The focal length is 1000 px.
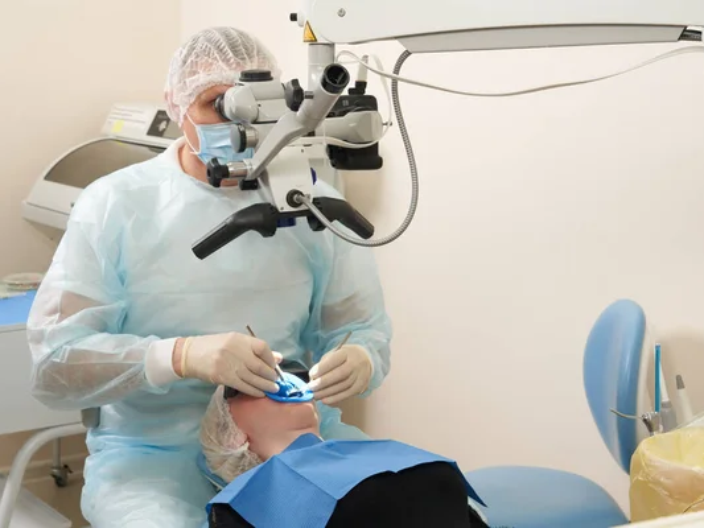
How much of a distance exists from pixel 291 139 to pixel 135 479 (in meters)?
0.67

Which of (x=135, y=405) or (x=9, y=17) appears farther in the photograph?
(x=9, y=17)

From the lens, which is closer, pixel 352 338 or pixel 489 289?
pixel 352 338

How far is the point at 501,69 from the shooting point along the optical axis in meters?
2.11

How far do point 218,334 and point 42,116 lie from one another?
156cm

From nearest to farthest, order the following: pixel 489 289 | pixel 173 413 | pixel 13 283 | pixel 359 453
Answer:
pixel 359 453
pixel 173 413
pixel 489 289
pixel 13 283

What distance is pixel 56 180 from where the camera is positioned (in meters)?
2.77

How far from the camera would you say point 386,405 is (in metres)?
2.56

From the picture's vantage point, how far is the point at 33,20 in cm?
287

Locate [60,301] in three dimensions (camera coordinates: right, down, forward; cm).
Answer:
(-49, 6, 168)

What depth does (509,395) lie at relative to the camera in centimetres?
221

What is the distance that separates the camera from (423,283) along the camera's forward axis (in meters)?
2.39

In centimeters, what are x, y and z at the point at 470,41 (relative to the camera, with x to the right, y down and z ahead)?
(13, -24, 110)

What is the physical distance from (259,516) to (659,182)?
1.00 meters

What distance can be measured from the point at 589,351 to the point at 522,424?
0.43 metres

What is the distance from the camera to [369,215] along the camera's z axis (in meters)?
2.54

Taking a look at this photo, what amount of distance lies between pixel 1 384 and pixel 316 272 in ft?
2.91

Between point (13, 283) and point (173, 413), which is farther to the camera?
point (13, 283)

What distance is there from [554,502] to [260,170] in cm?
81

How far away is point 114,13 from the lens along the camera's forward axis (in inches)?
119

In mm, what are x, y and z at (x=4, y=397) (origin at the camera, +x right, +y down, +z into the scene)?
(-807, 312, 2311)

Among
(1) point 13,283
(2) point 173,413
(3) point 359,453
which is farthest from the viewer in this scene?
(1) point 13,283

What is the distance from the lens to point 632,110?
74.3 inches
